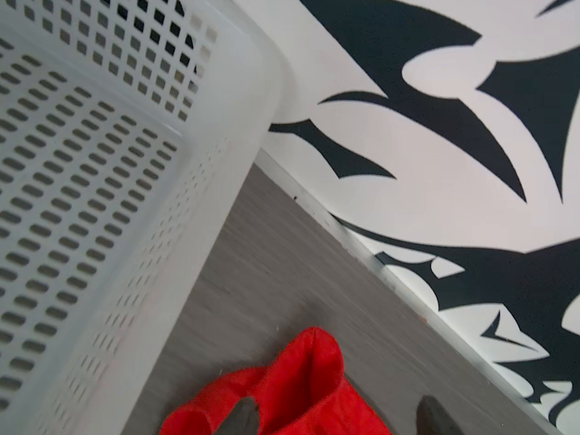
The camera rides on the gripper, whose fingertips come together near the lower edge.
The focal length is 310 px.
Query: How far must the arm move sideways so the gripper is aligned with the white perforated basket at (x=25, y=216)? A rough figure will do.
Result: 19cm left.
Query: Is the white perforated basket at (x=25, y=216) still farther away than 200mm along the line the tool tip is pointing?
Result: No
